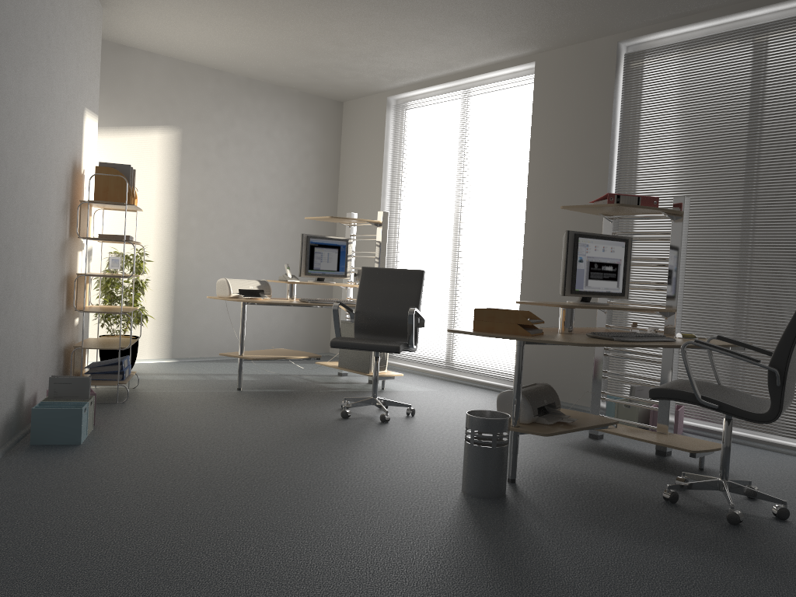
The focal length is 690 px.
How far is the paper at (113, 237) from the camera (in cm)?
509.2
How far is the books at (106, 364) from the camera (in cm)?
501.6
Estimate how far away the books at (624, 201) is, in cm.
416.3
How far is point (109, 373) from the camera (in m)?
4.984
